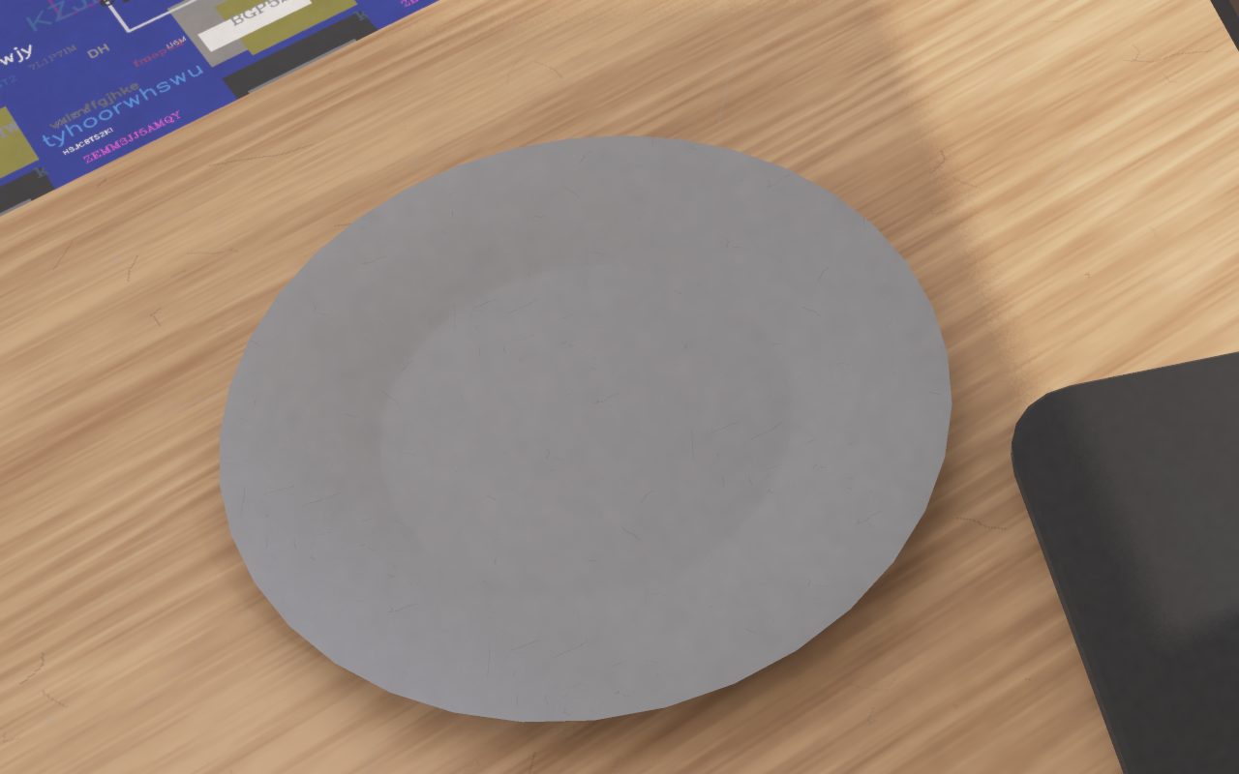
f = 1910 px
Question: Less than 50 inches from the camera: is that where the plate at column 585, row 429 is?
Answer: yes

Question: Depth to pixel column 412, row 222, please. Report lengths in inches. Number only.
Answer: 26.9

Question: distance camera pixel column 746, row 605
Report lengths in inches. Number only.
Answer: 22.5

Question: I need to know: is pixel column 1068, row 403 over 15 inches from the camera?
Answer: yes

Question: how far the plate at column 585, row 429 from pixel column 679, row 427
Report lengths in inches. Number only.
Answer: 1.2

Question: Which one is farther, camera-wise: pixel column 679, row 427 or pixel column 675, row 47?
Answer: pixel column 675, row 47

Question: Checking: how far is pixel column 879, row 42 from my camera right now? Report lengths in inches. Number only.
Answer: 29.0

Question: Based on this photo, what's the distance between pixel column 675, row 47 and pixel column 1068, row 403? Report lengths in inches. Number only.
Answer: 9.1

